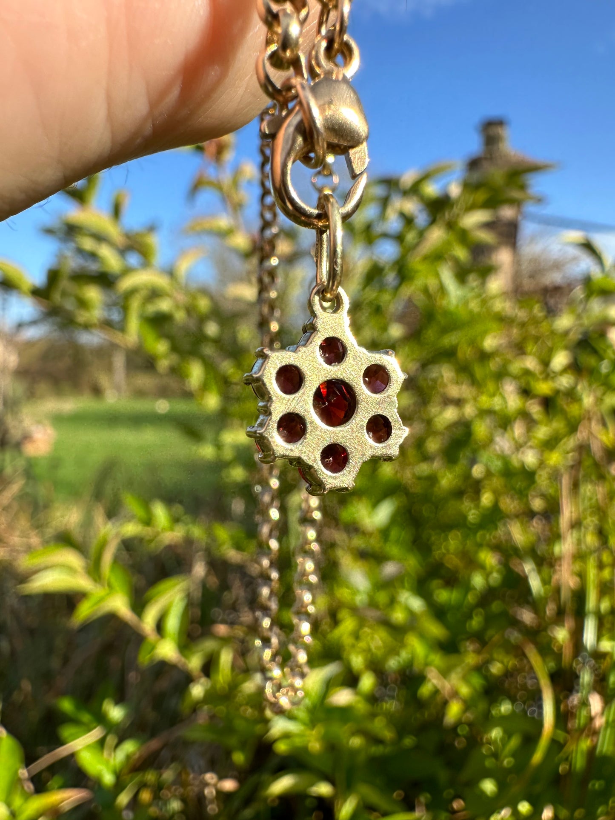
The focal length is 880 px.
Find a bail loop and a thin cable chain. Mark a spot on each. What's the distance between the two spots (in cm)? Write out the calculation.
Bail loop: pixel (330, 247), depth ≈ 7.8 cm
Thin cable chain: pixel (270, 502), depth ≈ 9.3 cm
Difference across the image ≈ 2.5 cm
Depth difference = 9.3 - 7.8 = 1.5 cm
Straight-line distance = √(difference across the image² + depth difference²) = √(2.5² + 1.5²) = 2.9 cm
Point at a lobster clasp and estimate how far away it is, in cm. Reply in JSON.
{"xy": [316, 140], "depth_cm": 7.5}
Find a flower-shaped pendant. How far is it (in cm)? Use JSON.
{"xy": [326, 402], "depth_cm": 7.9}
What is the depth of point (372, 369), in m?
0.080
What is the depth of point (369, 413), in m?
0.080
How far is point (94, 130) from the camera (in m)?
0.087
